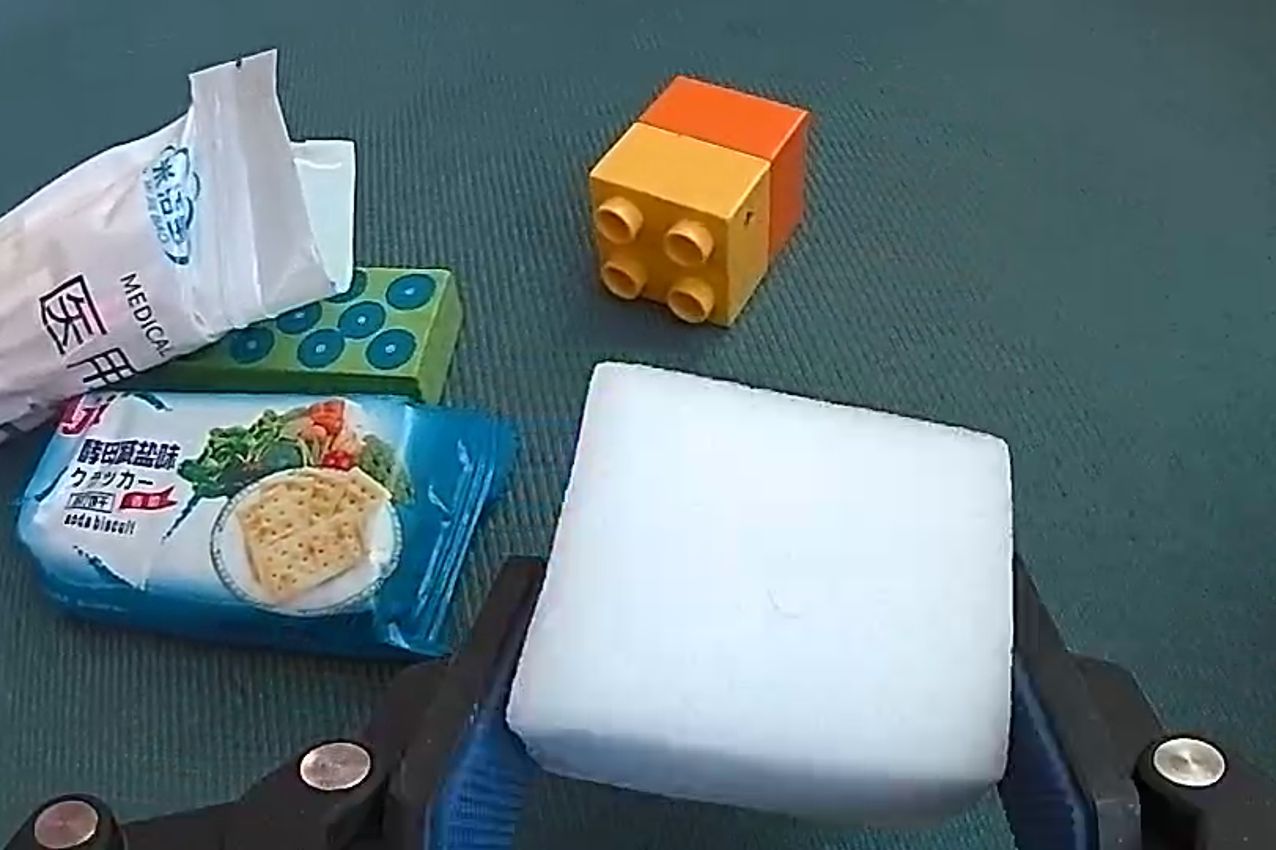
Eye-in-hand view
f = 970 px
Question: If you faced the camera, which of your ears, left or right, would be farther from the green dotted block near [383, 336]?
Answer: left

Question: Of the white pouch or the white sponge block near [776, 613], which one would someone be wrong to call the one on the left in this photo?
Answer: the white sponge block

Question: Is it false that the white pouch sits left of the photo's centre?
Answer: no

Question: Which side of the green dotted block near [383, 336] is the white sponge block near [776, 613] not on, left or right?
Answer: left

